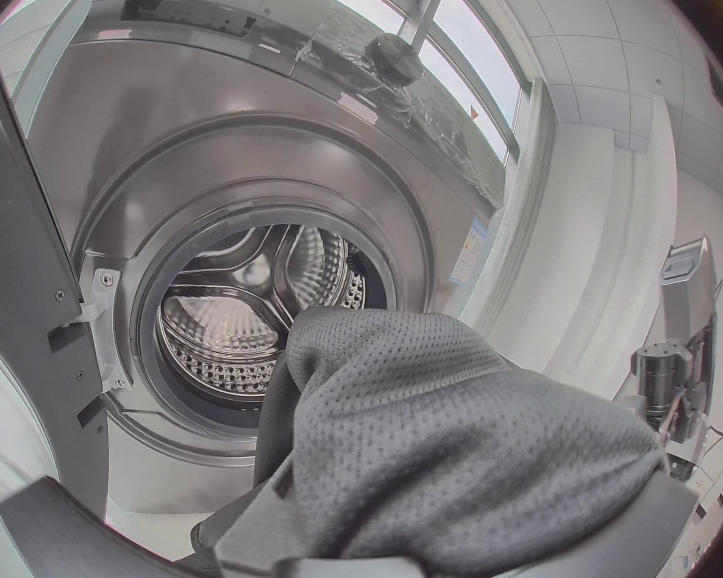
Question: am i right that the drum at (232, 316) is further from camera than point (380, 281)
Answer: yes

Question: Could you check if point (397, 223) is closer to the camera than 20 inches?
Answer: yes

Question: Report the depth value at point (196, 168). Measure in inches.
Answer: 5.0 inches

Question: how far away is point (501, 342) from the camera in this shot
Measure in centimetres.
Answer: 209.1 centimetres

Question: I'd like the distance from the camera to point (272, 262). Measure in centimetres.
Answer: 45.6 centimetres

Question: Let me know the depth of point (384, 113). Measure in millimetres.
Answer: 178 millimetres

